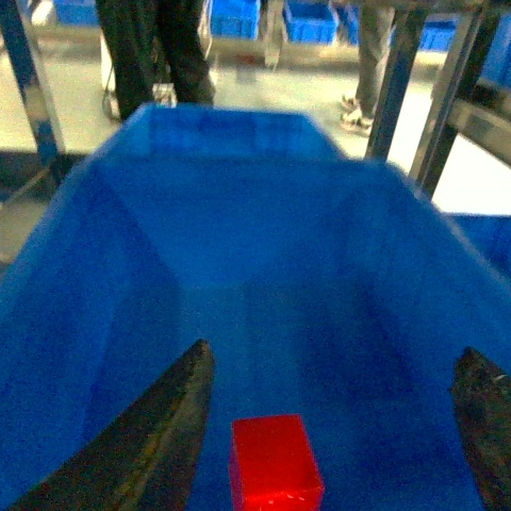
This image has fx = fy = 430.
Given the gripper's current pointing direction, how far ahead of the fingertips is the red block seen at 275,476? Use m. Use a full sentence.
The approach depth from the fingertips to the red block seen at 275,476 is about 0.024 m.
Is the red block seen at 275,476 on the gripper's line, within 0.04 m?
nope
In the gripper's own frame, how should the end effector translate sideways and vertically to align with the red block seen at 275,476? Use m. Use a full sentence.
Aligning the claw with the red block seen at 275,476 in gripper coordinates takes 0.014 m to the left and 0.081 m down.
